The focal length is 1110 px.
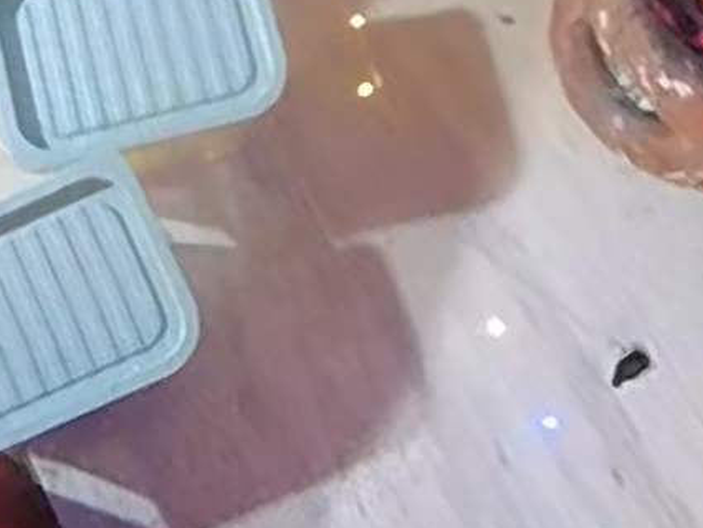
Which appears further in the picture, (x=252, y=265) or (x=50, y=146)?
(x=252, y=265)

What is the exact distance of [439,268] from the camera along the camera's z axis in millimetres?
668

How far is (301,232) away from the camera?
26.39 inches

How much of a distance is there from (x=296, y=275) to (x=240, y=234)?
4.5 cm

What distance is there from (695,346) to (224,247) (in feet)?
0.92

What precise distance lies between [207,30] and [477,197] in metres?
0.20

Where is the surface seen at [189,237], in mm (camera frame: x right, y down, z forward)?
(-96, -16, 654)

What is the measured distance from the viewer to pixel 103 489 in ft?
2.02

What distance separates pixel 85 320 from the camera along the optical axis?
54.4cm

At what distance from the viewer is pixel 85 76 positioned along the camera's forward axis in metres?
0.57

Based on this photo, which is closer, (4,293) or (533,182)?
(4,293)

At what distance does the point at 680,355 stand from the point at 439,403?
14.4cm

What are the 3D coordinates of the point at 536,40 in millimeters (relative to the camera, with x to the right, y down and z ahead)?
(114, -139, 703)

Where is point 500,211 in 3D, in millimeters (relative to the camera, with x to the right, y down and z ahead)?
(88, -32, 679)

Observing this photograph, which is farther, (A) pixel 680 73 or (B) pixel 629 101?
(B) pixel 629 101

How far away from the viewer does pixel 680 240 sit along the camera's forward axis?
2.231 ft

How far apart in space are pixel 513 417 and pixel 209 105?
0.842ft

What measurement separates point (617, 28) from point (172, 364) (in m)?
0.28

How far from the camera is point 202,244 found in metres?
0.66

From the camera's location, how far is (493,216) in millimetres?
677

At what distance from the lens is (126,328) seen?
0.54 meters
